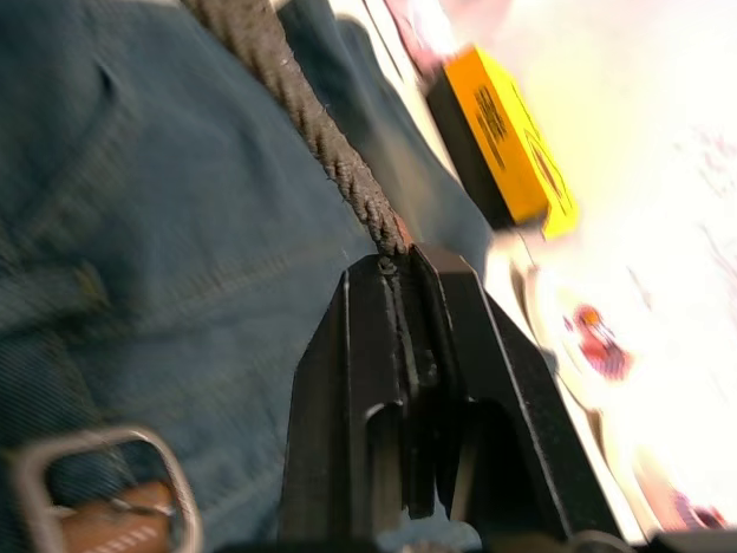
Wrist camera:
Question: Pixel (62, 266) or pixel (674, 188): which one is farther away from the camera? Reply in plain English.
Answer: Pixel (674, 188) is further.

Question: What's the depth to pixel (223, 174)? Reply in plain English.
Answer: Close to 23.7 centimeters.

Question: What's the extra depth of pixel (526, 32) beyond pixel (369, 62)? Reply in plain English.
Answer: 20.4 centimeters more distance.

Question: For this image, determine the depth of pixel (180, 162). Reply in plain English.
Answer: 21.6 centimeters, roughly.

Question: What depth does the camera see pixel (464, 83) at? Reply in plain English.
Answer: 51.7 centimeters from the camera.

Question: Please estimate how far pixel (674, 188) lies from pixel (62, 266). Reply in plain English.
Answer: Best guess: 60.8 centimeters.

